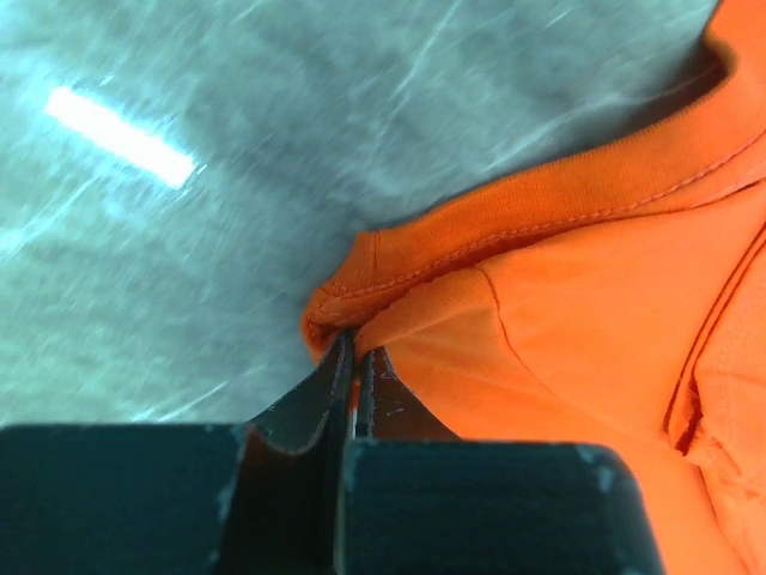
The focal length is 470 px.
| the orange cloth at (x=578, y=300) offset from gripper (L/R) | Right by 7.3 centimeters |
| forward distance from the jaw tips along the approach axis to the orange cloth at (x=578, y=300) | 1.9 centimeters |
